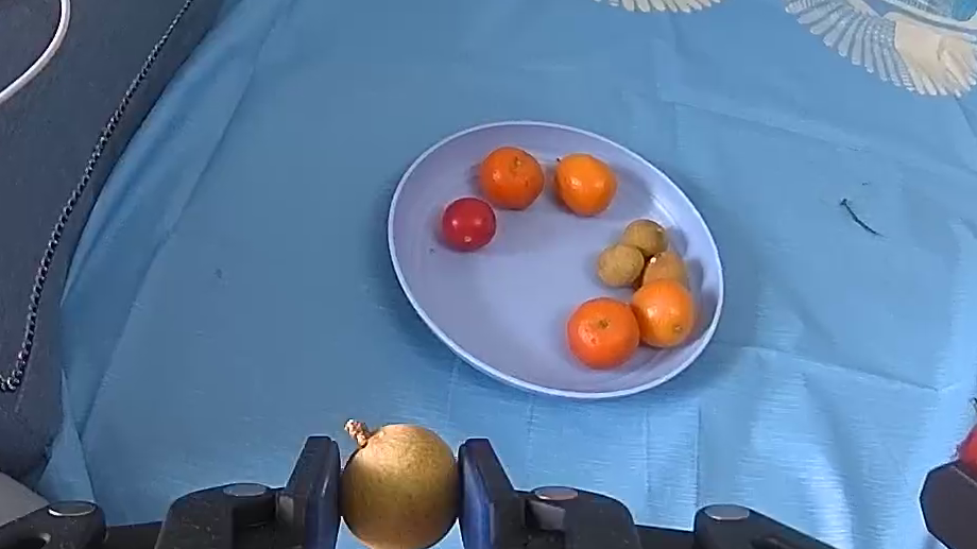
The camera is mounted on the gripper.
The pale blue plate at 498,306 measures 0.192 m across.
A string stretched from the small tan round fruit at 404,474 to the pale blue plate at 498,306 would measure 0.301 m.
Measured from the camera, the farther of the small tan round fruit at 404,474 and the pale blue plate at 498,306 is the pale blue plate.
